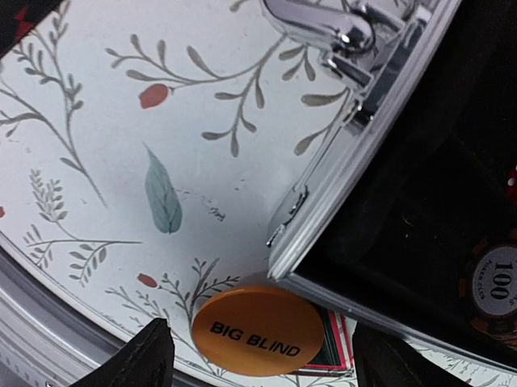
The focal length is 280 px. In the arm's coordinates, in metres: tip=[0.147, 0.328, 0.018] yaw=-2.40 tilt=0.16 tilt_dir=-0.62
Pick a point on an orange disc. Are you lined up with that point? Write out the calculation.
Orange disc: pixel (255, 330)
Spot straight below the gripper: (263, 332)
Gap right in the image ~ -0.002 m
Gap up in the image ~ 0.005 m
Image right, in the arm's axes = (cos(yaw), sin(yaw)) = (cos(-2.40), sin(-2.40)) = (-0.737, -0.675)
Image up, in the arm's axes = (-sin(yaw), cos(yaw)) = (0.675, -0.737)
Move = gap right * image right + gap up * image up = -0.002 * (-0.737, -0.675) + 0.005 * (0.675, -0.737) = (0.005, -0.002) m
Target = tip + move = (0.147, 0.328) + (0.005, -0.002) = (0.152, 0.326) m
Distance to move = sqrt(0.005**2 + (-0.002)**2) = 0.005 m
Lined up (within 0.02 m)? 0.005 < 0.02, so yes
